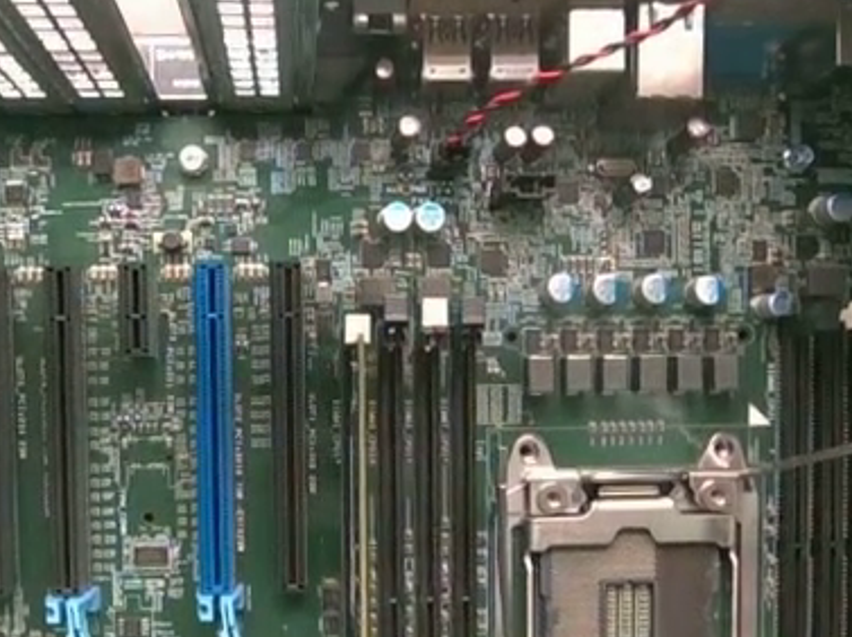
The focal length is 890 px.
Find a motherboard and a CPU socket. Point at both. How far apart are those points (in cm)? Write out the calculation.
Motherboard: at (315, 400), depth ≈ 25.2 cm
CPU socket: at (627, 570), depth ≈ 25.3 cm
Gap across the image ≈ 10.1 cm
Depth gap = 25.3 − 25.2 = 0.1 cm
Total distance = √(gap across the image² + depth gap²) = √(10.1² + 0.1²) = 10.1 cm
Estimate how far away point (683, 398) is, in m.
0.255
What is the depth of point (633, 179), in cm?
24.2
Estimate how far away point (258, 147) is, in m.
0.250
